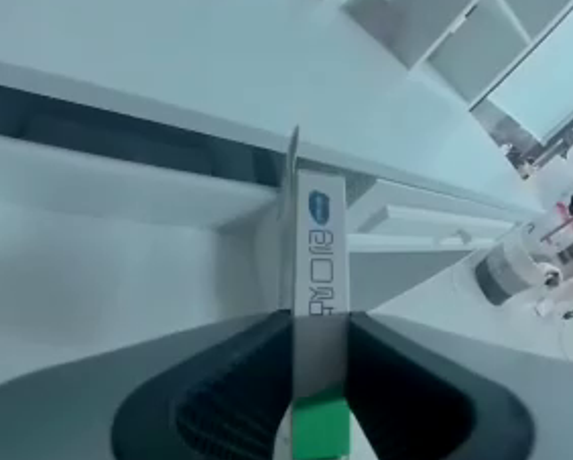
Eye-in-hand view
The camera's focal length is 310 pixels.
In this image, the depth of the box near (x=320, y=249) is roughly 11.0cm.
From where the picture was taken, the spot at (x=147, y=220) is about 32.3cm away.
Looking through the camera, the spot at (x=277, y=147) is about 20.2cm away.
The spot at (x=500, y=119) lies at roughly 196.1cm from the camera.
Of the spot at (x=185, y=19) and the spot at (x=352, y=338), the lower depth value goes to the spot at (x=352, y=338).
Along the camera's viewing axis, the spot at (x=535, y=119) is 200.9cm out.
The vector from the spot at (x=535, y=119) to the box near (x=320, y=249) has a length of 297.1cm.
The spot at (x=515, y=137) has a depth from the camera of 225.5cm.
